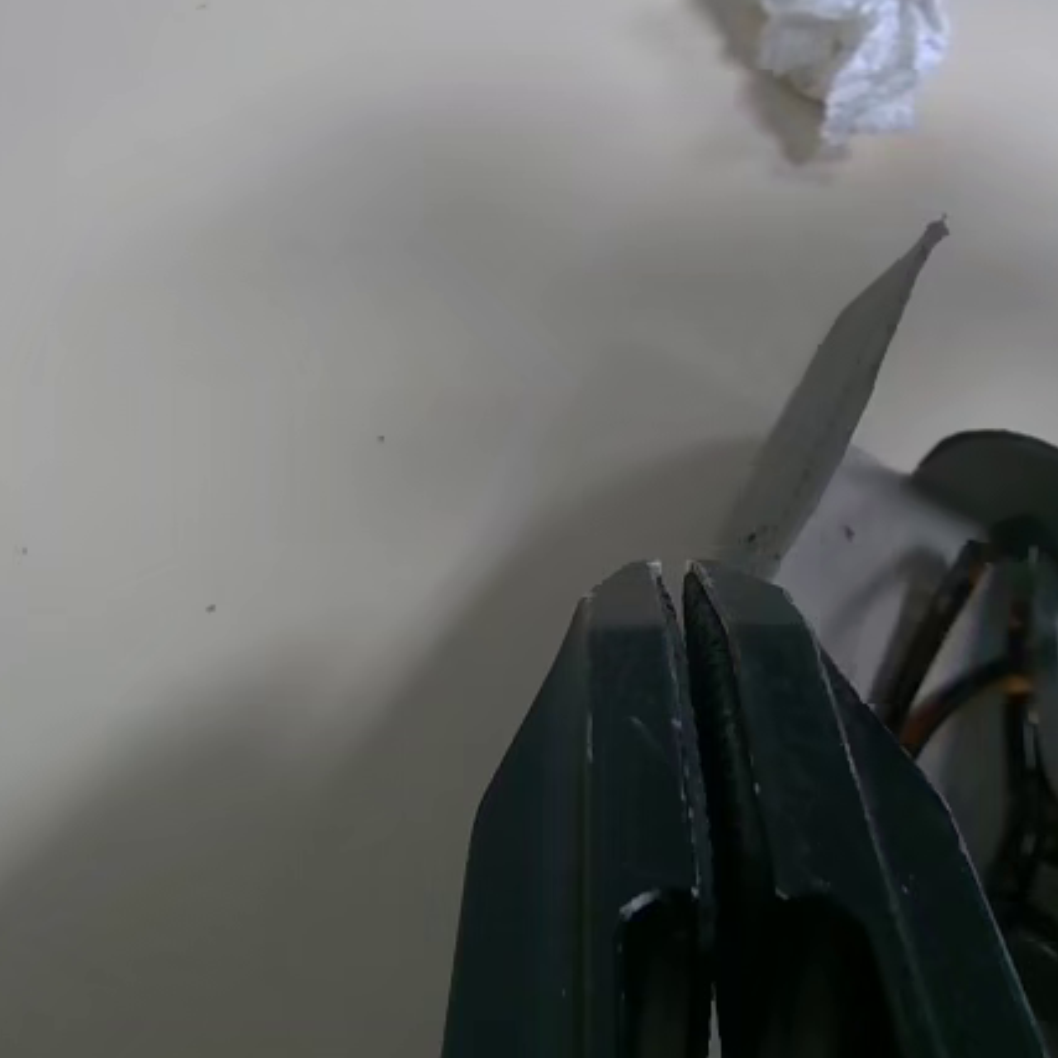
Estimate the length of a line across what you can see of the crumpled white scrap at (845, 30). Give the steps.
Physical size ≈ 4.5 cm
Edges: (759, 30), (945, 30)
Apparent size = 945 − 759 = 186 px
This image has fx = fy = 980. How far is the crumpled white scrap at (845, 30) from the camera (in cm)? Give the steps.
Depth = focal length × physical size ÷ apparent size = 980 × 4.5 ÷ 186 = 23.7 cm
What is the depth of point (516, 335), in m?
0.18
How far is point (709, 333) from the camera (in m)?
0.19
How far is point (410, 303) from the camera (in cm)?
18.0
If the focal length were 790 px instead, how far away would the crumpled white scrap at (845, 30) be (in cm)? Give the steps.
Depth = focal length × physical size ÷ apparent size = 790 × 4.5 ÷ 186 = 19.1 cm
